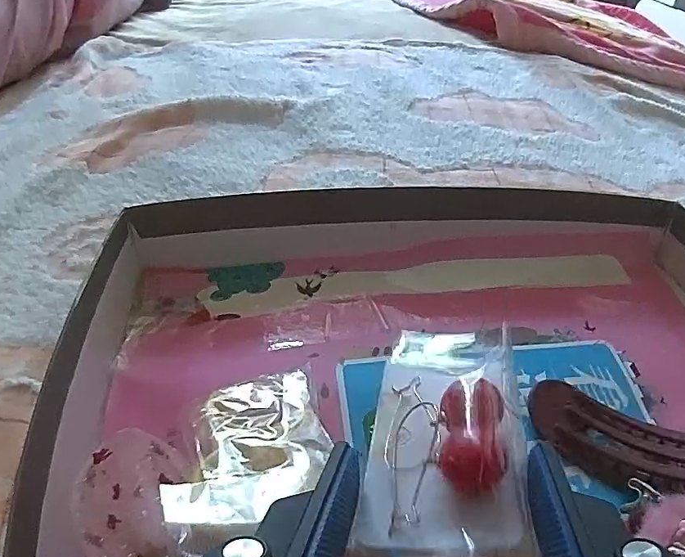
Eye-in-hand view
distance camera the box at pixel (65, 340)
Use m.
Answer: Estimated at 0.158 metres.
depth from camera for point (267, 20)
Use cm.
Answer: I'd say 71.5 centimetres.
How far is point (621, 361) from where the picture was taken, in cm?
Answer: Point (621, 361) sits about 19.3 centimetres away.
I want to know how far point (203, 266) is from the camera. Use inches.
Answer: The camera is 9.5 inches from point (203, 266).
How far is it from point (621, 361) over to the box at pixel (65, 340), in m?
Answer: Best guess: 0.223 metres.
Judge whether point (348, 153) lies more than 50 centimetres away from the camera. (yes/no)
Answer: No.
